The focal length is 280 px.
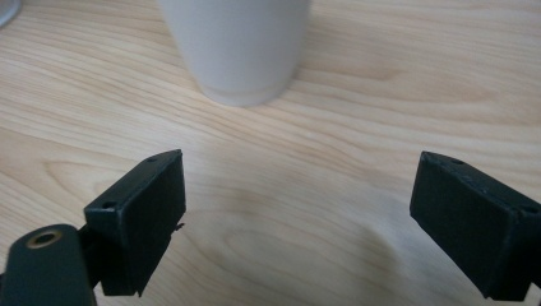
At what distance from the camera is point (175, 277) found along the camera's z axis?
4.13 inches

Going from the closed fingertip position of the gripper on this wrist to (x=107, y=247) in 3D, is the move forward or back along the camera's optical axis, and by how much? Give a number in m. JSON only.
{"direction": "back", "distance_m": 0.051}

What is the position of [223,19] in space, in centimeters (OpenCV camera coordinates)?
(-1.8, -5.2, 10.7)

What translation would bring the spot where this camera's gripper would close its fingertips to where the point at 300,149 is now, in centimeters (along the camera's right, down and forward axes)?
(0.6, -0.8, 2.5)

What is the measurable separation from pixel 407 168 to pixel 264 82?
0.081 metres

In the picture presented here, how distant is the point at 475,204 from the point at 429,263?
0.051m

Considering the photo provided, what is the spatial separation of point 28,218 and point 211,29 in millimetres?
112

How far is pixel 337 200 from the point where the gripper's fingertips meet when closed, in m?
0.027

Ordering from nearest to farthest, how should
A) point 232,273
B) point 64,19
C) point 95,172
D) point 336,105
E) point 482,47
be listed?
point 232,273
point 95,172
point 336,105
point 482,47
point 64,19

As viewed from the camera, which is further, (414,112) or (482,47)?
(482,47)

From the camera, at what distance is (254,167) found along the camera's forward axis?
132 millimetres

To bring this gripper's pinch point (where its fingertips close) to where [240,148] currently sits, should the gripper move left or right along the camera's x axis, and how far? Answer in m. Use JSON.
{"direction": "left", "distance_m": 0.023}

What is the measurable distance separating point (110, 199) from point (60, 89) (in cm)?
14.3

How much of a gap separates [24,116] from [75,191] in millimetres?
66

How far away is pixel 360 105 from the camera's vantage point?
0.154 m

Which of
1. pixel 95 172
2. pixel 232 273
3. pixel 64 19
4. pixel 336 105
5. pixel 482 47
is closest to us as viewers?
pixel 232 273

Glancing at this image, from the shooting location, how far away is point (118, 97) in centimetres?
16.0

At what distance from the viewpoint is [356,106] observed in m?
0.153

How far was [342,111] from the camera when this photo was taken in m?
0.151

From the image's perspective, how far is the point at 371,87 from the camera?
0.529 ft

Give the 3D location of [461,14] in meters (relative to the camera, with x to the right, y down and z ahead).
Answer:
(0.141, -0.102, 0.204)

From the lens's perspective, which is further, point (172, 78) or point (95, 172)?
point (172, 78)

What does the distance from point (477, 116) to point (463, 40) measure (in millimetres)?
71

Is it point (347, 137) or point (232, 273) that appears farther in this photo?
point (347, 137)

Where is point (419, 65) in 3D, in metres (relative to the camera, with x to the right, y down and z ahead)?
(0.093, -0.054, 0.172)

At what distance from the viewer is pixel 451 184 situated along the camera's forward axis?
0.075 metres

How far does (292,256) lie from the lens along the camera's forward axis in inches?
4.28
